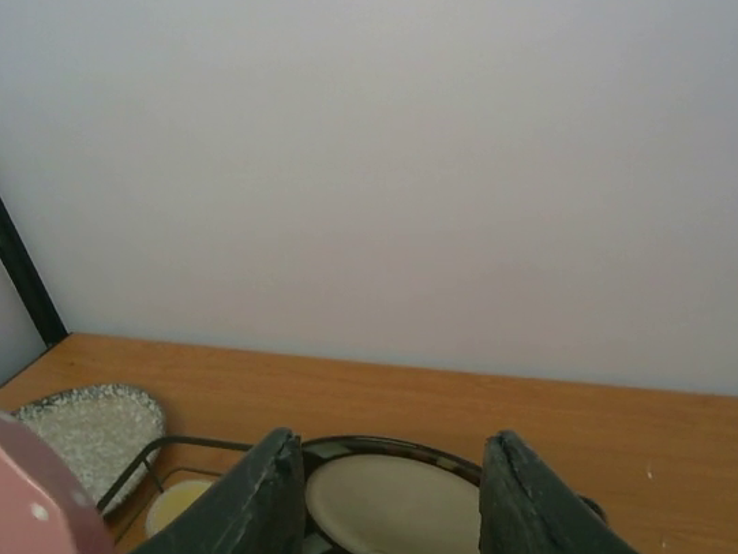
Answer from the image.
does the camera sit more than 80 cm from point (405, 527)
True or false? False.
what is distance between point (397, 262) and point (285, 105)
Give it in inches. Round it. 9 in.
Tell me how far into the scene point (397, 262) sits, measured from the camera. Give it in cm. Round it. 67 cm.
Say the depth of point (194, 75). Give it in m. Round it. 0.63 m.
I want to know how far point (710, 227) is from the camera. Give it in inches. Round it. 21 in.
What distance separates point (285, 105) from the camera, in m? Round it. 0.61 m.
